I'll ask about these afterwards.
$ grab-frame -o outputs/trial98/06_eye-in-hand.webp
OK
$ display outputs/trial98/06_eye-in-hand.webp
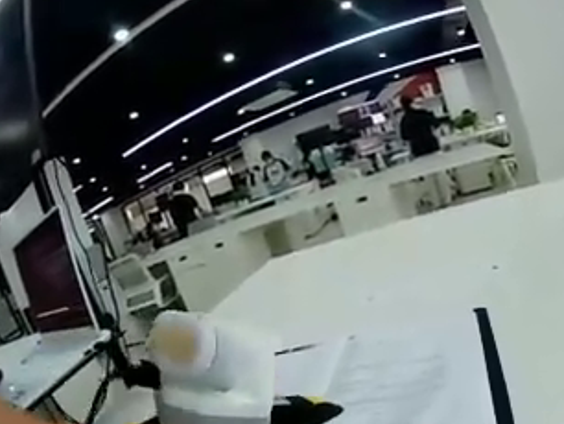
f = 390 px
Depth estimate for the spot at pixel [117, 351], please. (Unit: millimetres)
779 mm.

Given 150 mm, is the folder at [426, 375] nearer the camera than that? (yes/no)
No.

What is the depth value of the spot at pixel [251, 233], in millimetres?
3063 mm.

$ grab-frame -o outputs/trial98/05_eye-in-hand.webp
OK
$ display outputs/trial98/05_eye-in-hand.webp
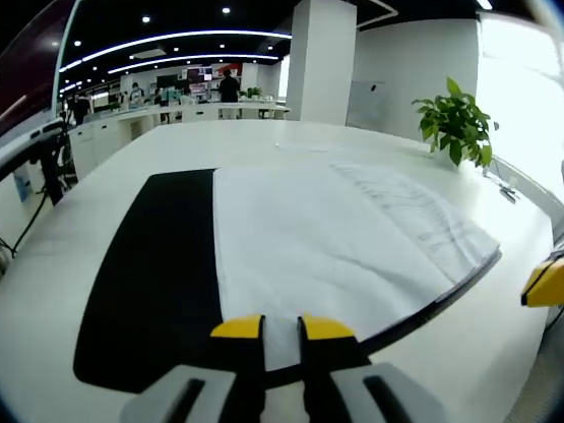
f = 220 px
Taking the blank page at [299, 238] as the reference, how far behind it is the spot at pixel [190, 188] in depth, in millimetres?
79 mm.

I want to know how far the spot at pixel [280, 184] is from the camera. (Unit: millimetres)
287 mm.

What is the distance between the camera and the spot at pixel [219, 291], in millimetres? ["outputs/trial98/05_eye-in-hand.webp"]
136 mm.

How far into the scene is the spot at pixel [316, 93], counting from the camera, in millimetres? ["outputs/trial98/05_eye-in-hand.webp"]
2490 mm.

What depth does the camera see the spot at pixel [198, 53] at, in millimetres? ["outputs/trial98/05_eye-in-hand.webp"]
4757 mm.

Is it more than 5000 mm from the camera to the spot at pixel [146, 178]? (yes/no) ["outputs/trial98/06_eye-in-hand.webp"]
Yes.

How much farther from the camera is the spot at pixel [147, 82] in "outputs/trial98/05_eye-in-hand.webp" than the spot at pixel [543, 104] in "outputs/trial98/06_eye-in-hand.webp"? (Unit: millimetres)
2488 mm.

